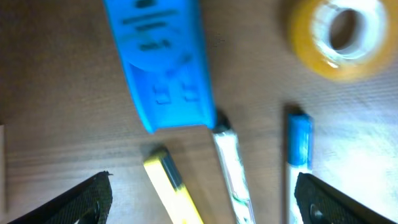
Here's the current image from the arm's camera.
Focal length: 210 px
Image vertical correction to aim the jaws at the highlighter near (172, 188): Down
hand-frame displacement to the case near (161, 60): Left: 1.1 inches, up: 1.6 inches, forward: 2.3 inches
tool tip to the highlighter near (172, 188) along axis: 2.4 inches
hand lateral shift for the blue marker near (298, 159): Right: 2.6 inches
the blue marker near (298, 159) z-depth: 6.0 inches
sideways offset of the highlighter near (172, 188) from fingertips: Left: 1.1 inches
